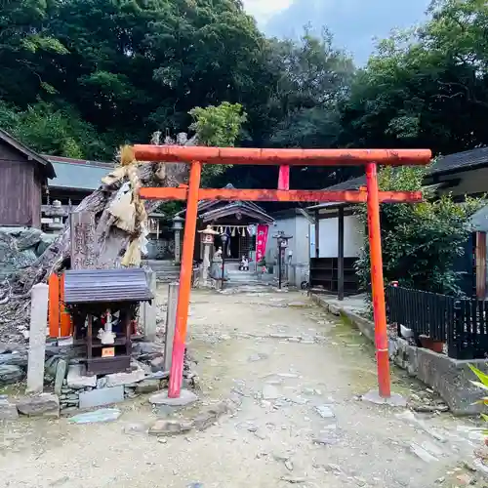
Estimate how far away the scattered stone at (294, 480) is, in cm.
384.8
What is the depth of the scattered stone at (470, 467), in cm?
418.6
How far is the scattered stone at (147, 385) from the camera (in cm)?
589.5
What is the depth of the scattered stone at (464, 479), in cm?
392.6
